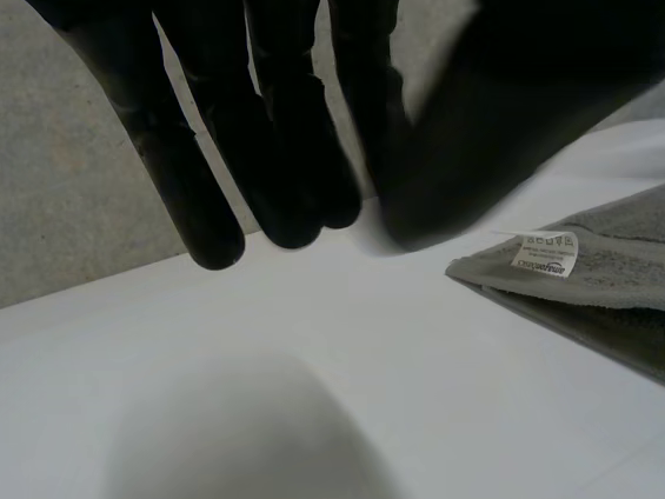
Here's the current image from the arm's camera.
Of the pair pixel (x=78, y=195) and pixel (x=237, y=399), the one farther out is pixel (x=78, y=195).
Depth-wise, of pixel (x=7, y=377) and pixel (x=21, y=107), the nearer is pixel (x=7, y=377).
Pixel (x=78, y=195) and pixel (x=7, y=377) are 9.2 in apart.
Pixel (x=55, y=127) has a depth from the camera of 21.2 in.
